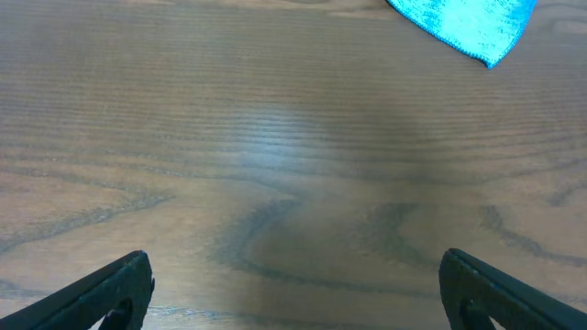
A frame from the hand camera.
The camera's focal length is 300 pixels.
In gripper coordinates, how is the blue cloth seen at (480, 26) offset from the fingertips?
=> 17.7 centimeters to the right; 7.4 centimeters up; 23.6 centimeters forward
